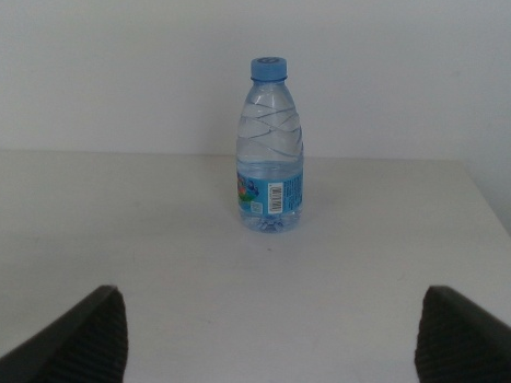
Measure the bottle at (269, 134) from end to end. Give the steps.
Physical size ≈ 16.8 cm
Edge pixels: (269, 57), (269, 232)
Size in pixels = 232 − 57 = 175 px
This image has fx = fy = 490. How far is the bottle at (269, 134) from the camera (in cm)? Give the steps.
Depth = focal length × physical size / size in pixels = 490 × 16.8 / 175 = 47.0 cm
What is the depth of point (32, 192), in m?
0.572
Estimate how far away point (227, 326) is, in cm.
38.3
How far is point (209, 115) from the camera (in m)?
0.648
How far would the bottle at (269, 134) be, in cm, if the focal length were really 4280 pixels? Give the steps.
Depth = focal length × physical size / size in pixels = 4280 × 16.8 / 175 = 410.9 cm
